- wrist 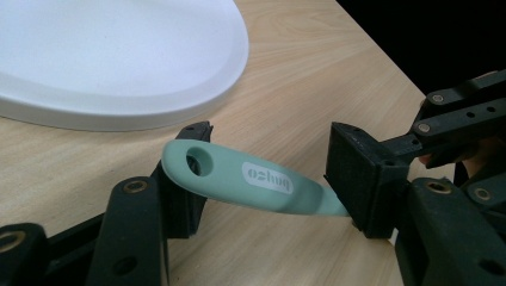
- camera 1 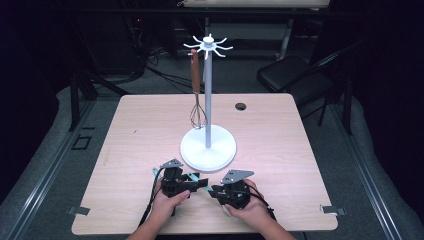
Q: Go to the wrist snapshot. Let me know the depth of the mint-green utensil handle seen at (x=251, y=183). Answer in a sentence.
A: The depth of the mint-green utensil handle seen at (x=251, y=183) is 83 millimeters.
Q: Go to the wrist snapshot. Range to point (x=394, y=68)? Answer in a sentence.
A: The camera is separated from point (x=394, y=68) by 409 millimeters.
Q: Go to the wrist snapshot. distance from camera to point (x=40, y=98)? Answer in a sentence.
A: From where the picture was taken, point (x=40, y=98) is about 99 millimeters away.
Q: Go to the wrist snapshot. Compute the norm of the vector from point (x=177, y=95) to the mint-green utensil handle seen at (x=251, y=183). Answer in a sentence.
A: From point (x=177, y=95) to the mint-green utensil handle seen at (x=251, y=183) it is 75 millimeters.
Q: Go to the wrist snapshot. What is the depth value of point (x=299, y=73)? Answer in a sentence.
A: The range from the camera to point (x=299, y=73) is 239 millimeters.
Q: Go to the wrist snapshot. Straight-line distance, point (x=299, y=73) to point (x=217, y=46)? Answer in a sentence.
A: Taking depth into account, point (x=299, y=73) and point (x=217, y=46) are 91 millimeters apart.
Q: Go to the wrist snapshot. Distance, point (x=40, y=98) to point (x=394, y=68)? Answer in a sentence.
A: The actual distance between point (x=40, y=98) and point (x=394, y=68) is close to 449 millimeters.
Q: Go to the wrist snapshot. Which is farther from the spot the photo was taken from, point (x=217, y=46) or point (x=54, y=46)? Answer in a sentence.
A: Of the pair point (x=217, y=46) and point (x=54, y=46), the one farther out is point (x=217, y=46).
